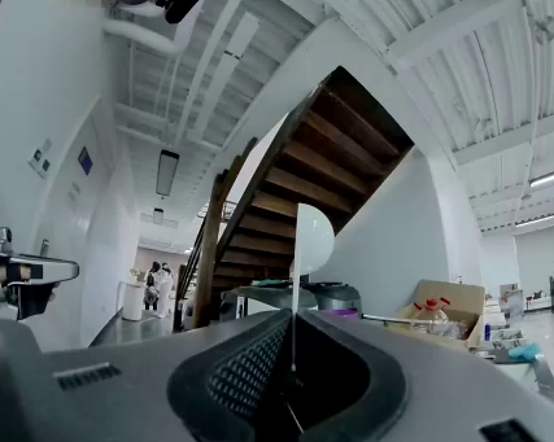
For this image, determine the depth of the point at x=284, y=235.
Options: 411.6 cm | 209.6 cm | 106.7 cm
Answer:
209.6 cm
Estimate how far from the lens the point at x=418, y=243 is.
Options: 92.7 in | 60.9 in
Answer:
60.9 in
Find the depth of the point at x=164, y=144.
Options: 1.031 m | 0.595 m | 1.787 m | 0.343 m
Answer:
1.787 m
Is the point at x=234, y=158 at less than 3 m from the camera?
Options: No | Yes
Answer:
Yes
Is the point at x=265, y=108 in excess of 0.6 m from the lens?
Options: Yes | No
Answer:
Yes
